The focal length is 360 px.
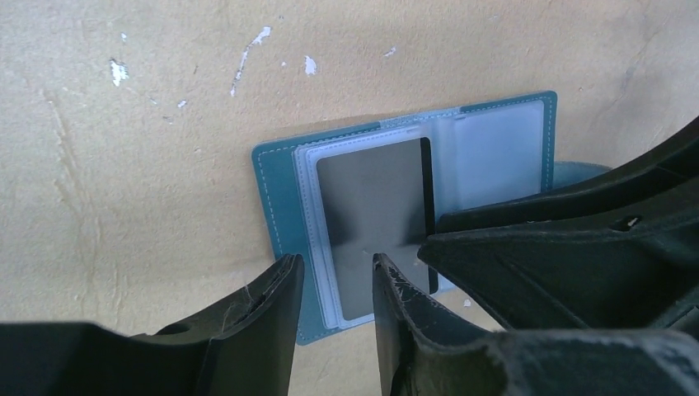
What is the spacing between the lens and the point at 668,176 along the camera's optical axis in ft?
0.43

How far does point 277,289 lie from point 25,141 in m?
0.11

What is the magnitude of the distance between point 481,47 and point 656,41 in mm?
119

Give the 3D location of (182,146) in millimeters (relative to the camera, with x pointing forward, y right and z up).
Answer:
(142, -69, 22)

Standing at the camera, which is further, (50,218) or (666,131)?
(666,131)

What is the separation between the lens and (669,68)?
0.696ft

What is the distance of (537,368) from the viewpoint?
30 mm

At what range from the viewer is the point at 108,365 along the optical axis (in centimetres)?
3.4

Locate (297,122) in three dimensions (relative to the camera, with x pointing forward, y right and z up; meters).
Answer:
(0.153, -0.025, 0.034)

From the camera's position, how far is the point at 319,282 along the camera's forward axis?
0.18m

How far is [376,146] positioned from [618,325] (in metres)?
0.12

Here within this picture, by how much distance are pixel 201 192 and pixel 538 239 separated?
5.38 inches

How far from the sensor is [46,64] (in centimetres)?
12.1

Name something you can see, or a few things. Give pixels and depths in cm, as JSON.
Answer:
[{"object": "dark grey credit card", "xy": [376, 210], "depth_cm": 17.3}]

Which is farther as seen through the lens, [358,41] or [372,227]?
[372,227]

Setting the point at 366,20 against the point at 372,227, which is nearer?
the point at 366,20

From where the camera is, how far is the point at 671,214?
4.08 inches

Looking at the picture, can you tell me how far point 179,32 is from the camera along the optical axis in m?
0.13
